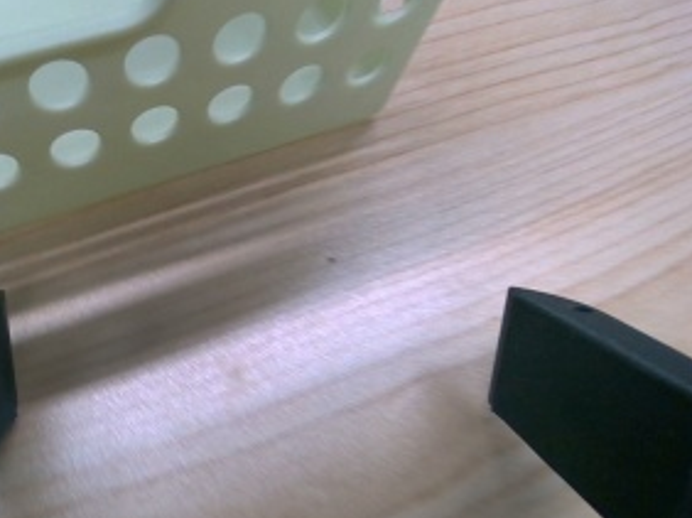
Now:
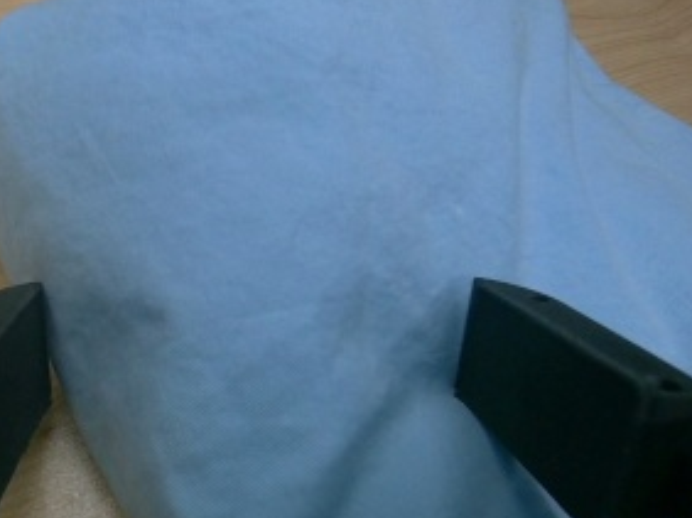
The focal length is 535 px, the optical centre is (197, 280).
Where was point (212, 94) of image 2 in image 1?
out of view
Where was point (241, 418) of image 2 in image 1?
out of view
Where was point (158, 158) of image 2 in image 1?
out of view
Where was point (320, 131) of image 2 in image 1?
out of view
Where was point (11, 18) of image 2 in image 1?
out of view
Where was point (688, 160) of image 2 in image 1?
out of view
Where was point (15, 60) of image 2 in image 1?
out of view
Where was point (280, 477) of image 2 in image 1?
out of view
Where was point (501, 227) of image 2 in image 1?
out of view
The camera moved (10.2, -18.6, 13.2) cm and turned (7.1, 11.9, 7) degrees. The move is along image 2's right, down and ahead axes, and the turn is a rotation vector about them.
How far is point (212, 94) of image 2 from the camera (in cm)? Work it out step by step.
Match in image 1: out of view, so can't triangulate
Depth ≈ 8.6 cm
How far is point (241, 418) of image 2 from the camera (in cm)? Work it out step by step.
Match in image 1: out of view, so can't triangulate
Depth ≈ 7.5 cm
